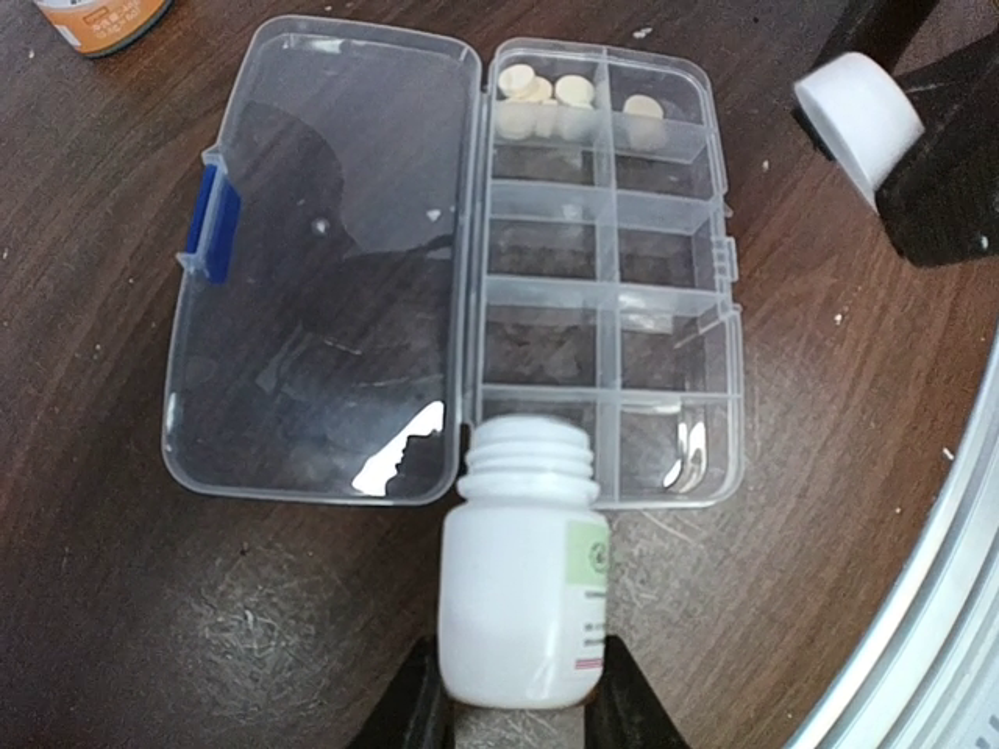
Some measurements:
Input: Is it false that the small white labelled bottle @ (522, 617) is bigger than the organiser @ (425, 256) in real life?
Output: yes
Input: Scrolling through this picture from its lower end, which of the small white labelled bottle @ (522, 617) or the white cap @ (854, 105) do you come across first?
Output: the small white labelled bottle
Input: If the screen darkens row by row starting at the bottom, which of the small white labelled bottle @ (522, 617) or the white cap @ (854, 105) goes dark first?
Output: the small white labelled bottle
Input: To slide the white cap @ (854, 105) toward the centre of the photo, which side of it should you push on, left or right?
Output: right
Input: If the image were flipped so that up becomes down, which side of the small white labelled bottle @ (522, 617) would the white cap @ (854, 105) be on, right or left?
Output: right
